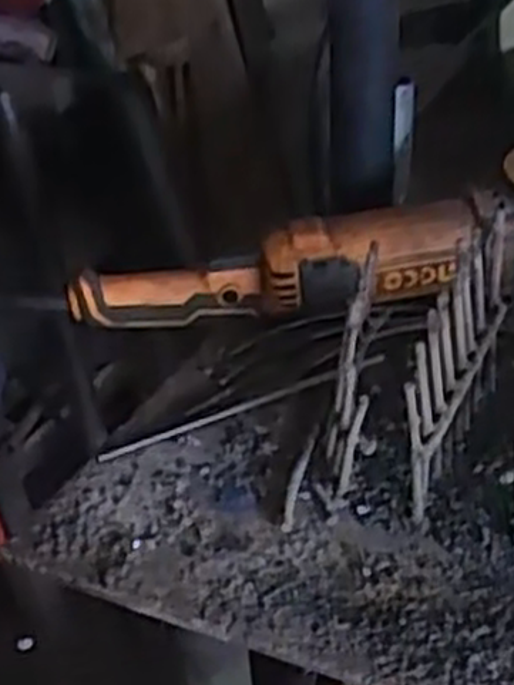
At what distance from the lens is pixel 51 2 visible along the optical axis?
1.446 meters

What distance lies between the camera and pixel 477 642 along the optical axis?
0.509 metres

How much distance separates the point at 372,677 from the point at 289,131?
109.2 cm

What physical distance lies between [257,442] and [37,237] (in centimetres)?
105.0

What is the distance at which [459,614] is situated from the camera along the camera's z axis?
0.528 metres

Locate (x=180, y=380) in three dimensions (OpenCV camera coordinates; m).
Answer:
(-0.049, 0.027, 0.703)

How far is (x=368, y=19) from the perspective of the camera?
2.679 feet

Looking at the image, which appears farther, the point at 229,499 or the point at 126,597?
the point at 229,499

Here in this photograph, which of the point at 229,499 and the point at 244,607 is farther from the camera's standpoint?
the point at 229,499

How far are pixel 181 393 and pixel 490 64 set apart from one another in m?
0.507

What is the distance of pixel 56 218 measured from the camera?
1.602 metres

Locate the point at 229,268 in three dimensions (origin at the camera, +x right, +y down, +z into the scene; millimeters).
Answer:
(-17, -48, 744)

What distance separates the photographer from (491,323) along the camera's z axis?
654mm

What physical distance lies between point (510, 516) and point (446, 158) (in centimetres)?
53.3

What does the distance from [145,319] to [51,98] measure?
726 mm

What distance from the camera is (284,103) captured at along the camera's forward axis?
57.28 inches

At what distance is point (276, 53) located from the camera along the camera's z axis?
1.409 m

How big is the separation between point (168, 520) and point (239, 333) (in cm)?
19.1

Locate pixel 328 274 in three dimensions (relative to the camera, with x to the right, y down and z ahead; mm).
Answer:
(49, -45, 736)

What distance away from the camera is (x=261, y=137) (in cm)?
150.3
